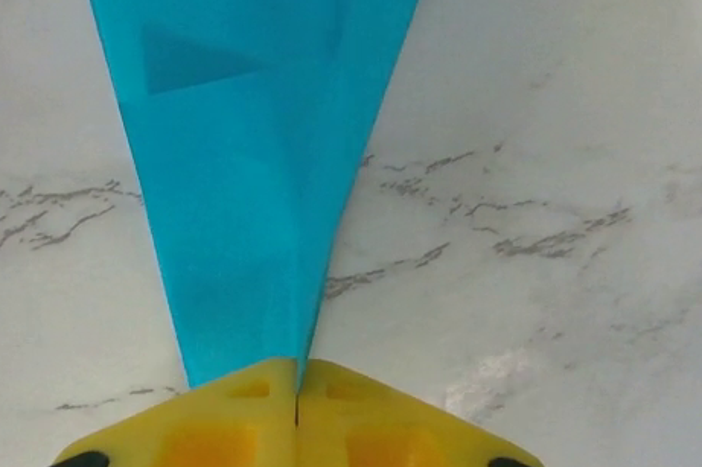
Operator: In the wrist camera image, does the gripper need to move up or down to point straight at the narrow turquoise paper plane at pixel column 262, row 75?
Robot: Go up to aim at the narrow turquoise paper plane at pixel column 262, row 75.
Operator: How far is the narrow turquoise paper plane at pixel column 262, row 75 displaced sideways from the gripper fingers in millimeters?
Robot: 7 millimeters left to line up with the narrow turquoise paper plane at pixel column 262, row 75.
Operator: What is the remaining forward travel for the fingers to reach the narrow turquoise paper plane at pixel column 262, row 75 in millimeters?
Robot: The narrow turquoise paper plane at pixel column 262, row 75 is 37 millimeters ahead.
